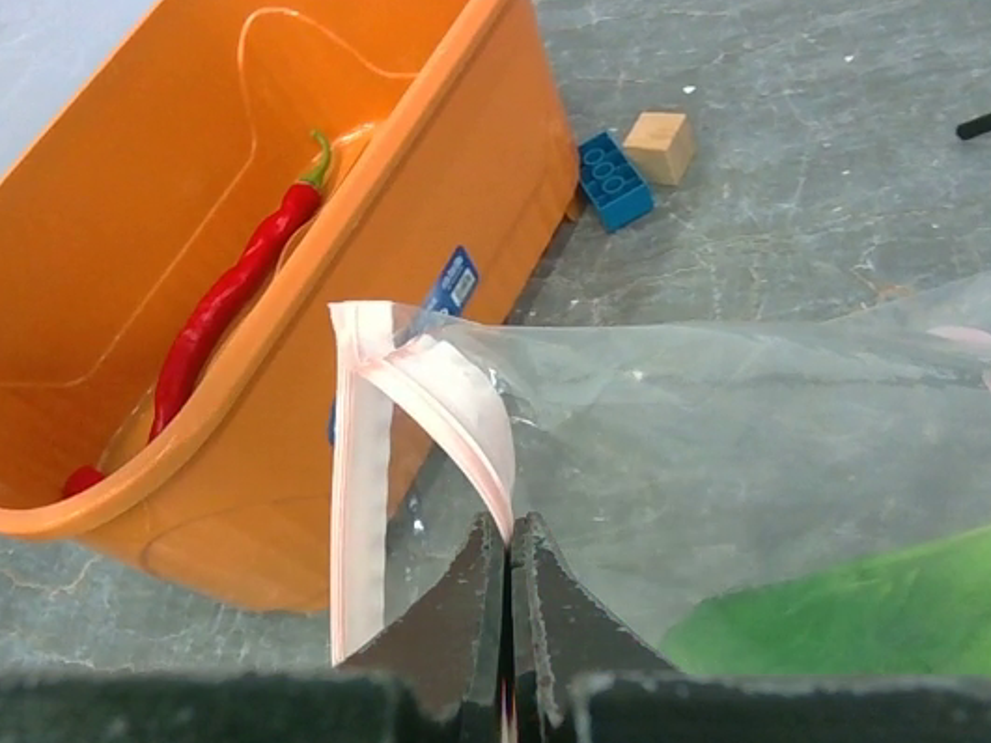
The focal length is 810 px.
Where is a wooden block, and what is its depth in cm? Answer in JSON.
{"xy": [657, 144], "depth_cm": 46.6}
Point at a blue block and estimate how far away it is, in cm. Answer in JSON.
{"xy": [607, 174], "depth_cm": 48.1}
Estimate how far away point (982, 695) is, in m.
0.034
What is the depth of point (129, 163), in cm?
50.5
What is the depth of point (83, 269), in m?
0.494
